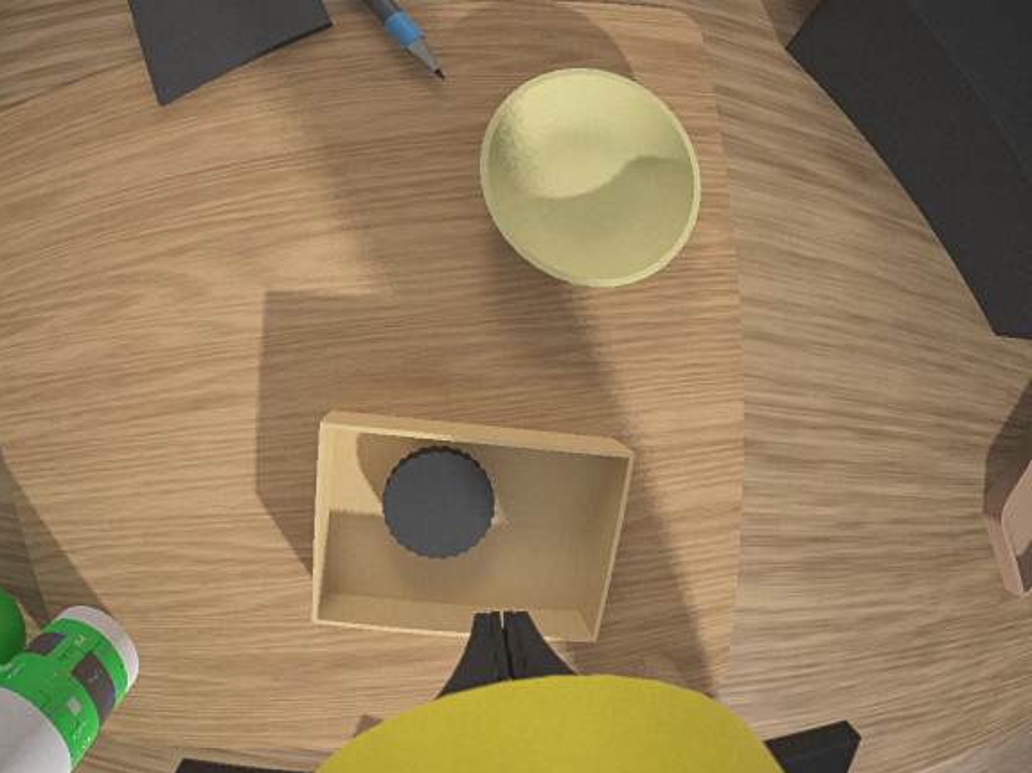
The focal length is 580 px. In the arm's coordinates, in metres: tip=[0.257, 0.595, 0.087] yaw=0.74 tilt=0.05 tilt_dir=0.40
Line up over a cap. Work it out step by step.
Cap: pixel (437, 502)
Where the gripper would land: (467, 488)
Gap right in the picture ≈ -0.012 m
Gap up in the picture ≈ -0.006 m
Picture right, in the arm's axes = (cos(yaw), sin(yaw)) = (cos(0.74), sin(0.74)) = (0.738, 0.674)
Picture up, in the arm's axes = (-sin(yaw), cos(yaw)) = (-0.674, 0.738)
Move = gap right × picture right + gap up × picture up = -0.012 × (0.738, 0.674) + (-0.006) × (-0.674, 0.738) = (-0.005, -0.013) m
Target = tip + move = (0.257, 0.595) + (-0.005, -0.013) = (0.252, 0.582) m
Distance to move = √((-0.005)² + (-0.013)²) = 0.014 m
Already lined up (within 0.02 m)? 0.014 < 0.02, so yes
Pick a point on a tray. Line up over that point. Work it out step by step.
Tray: pixel (509, 568)
Where the gripper would land: (467, 488)
Gap right in the picture ≈ 0.020 m
Gap up in the picture ≈ -0.044 m
Picture right, in the arm's axes = (cos(yaw), sin(yaw)) = (cos(0.74), sin(0.74)) = (0.738, 0.674)
Picture up, in the arm's axes = (-sin(yaw), cos(yaw)) = (-0.674, 0.738)
Move = gap right × picture right + gap up × picture up = 0.020 × (0.738, 0.674) + (-0.044) × (-0.674, 0.738) = (0.044, -0.019) m
Target = tip + move = (0.257, 0.595) + (0.044, -0.019) = (0.301, 0.576) m
Distance to move = √(0.044² + (-0.019)²) = 0.048 m
Already lined up (within 0.02 m)? 0.048 ≥ 0.02, so no
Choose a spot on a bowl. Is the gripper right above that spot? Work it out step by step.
Bowl: pixel (590, 177)
Where the gripper would land: (467, 488)
Gap right in the picture ≈ 0.056 m
Gap up in the picture ≈ 0.129 m
Picture right, in the arm's axes = (cos(yaw), sin(yaw)) = (cos(0.74), sin(0.74)) = (0.738, 0.674)
Picture up, in the arm's axes = (-sin(yaw), cos(yaw)) = (-0.674, 0.738)
Move = gap right × picture right + gap up × picture up = 0.056 × (0.738, 0.674) + 0.129 × (-0.674, 0.738) = (-0.046, 0.133) m
Target = tip + move = (0.257, 0.595) + (-0.046, 0.133) = (0.211, 0.728) m
Distance to move = √((-0.046)² + 0.133²) = 0.141 m
Lined up (within 0.02 m)? 0.141 ≥ 0.02, so no
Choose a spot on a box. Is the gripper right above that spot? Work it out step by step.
Box: pixel (944, 124)
Where the gripper would land: (467, 488)
Gap right in the picture ≈ 0.222 m
Gap up in the picture ≈ 0.168 m
Picture right, in the arm's axes = (cos(yaw), sin(yaw)) = (cos(0.74), sin(0.74)) = (0.738, 0.674)
Picture up, in the arm's axes = (-sin(yaw), cos(yaw)) = (-0.674, 0.738)
Move = gap right × picture right + gap up × picture up = 0.222 × (0.738, 0.674) + 0.168 × (-0.674, 0.738) = (0.051, 0.274) m
Target = tip + move = (0.257, 0.595) + (0.051, 0.274) = (0.308, 0.869) m
Distance to move = √(0.051² + 0.274²) = 0.279 m
Lined up (within 0.02 m)? 0.279 ≥ 0.02, so no
